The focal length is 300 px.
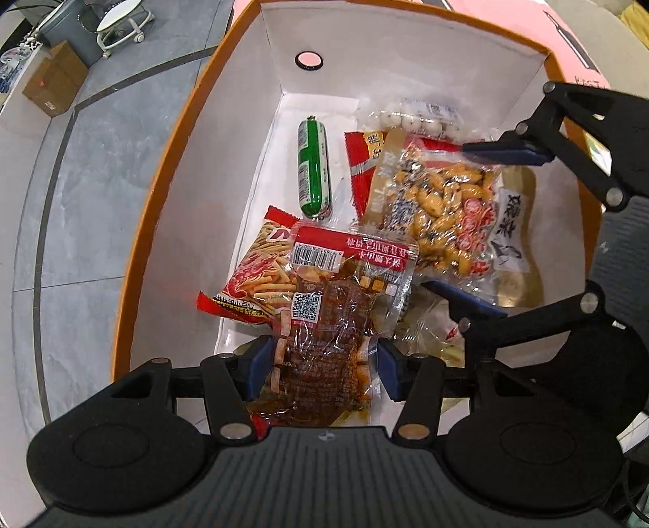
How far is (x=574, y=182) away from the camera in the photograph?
0.392 feet

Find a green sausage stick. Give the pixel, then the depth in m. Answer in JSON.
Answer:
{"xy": [314, 171], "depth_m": 0.205}

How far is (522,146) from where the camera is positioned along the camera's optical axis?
0.339ft

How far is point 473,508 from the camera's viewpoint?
0.116 ft

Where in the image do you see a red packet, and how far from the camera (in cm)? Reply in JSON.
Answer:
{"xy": [361, 159], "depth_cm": 21.3}

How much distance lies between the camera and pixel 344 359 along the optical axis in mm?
137

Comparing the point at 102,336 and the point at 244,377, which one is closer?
the point at 244,377

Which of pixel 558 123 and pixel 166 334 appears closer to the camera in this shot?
pixel 558 123

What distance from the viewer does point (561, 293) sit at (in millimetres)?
130

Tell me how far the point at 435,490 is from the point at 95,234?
36.88 inches

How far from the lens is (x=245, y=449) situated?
2.10 inches

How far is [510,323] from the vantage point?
9.6 centimetres

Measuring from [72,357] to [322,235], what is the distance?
2.932 feet

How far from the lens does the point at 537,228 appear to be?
0.523ft

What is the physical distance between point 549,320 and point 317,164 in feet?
0.578

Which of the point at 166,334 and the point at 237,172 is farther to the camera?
the point at 237,172

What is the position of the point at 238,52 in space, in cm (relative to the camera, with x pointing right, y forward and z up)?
(-5.4, 14.3, 13.3)

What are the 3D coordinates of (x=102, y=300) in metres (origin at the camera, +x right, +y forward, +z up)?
(-0.591, 0.638, -0.075)

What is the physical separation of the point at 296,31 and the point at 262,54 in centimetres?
3.1
